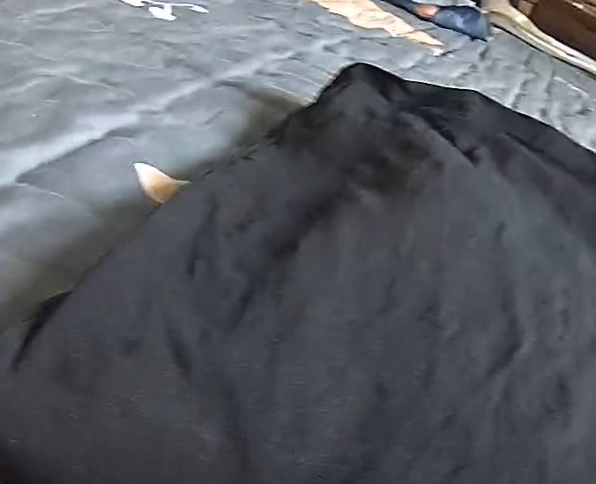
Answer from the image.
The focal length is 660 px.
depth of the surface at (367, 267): 9.2 inches
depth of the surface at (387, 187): 11.1 inches
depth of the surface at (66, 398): 6.1 inches
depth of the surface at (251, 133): 14.2 inches
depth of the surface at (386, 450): 6.8 inches
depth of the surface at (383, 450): 6.8 inches
